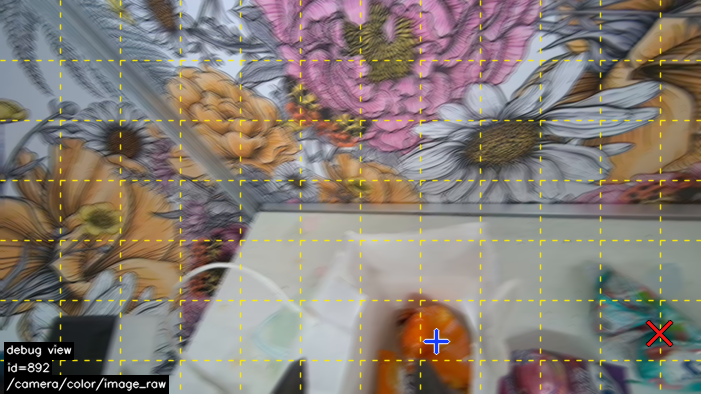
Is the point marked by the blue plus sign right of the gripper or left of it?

Right

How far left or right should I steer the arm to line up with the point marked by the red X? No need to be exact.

327 millimetres right

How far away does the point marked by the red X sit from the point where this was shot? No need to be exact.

Roughly 286 millimetres

